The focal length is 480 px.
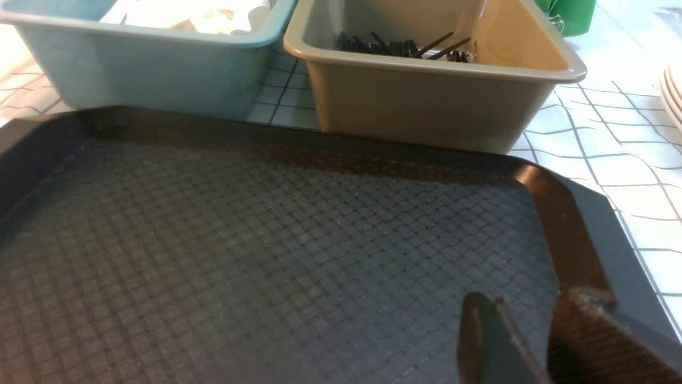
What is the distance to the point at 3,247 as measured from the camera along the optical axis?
30.3 cm

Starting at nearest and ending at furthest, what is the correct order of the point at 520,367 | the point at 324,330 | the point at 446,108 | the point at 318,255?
the point at 520,367 → the point at 324,330 → the point at 318,255 → the point at 446,108

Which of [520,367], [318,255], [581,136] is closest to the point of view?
[520,367]

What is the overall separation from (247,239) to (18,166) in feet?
0.562

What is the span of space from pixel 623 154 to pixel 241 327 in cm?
37.6

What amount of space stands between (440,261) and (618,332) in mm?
232

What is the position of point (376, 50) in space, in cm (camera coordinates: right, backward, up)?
(3.2, -61.1, 19.0)

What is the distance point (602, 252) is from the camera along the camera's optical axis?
0.296m

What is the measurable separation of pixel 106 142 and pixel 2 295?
160 mm

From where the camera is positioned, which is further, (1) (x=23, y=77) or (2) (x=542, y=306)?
(1) (x=23, y=77)

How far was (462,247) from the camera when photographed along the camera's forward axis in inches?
13.17

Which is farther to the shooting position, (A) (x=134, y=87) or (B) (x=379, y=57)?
(A) (x=134, y=87)

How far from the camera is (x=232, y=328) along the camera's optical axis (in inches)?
10.67

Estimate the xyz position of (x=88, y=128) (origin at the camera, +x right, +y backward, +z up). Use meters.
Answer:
(-0.218, -0.403, 0.060)

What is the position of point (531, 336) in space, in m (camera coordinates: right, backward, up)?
(0.104, -0.280, -0.078)

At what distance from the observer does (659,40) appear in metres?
0.687

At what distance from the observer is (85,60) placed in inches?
15.42

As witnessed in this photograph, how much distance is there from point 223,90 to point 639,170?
36.9 cm

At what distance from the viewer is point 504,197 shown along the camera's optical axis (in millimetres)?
380

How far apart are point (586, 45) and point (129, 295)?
2.086 ft

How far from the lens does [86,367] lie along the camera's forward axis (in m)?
0.246

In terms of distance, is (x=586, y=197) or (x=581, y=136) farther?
(x=581, y=136)

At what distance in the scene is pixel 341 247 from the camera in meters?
0.325
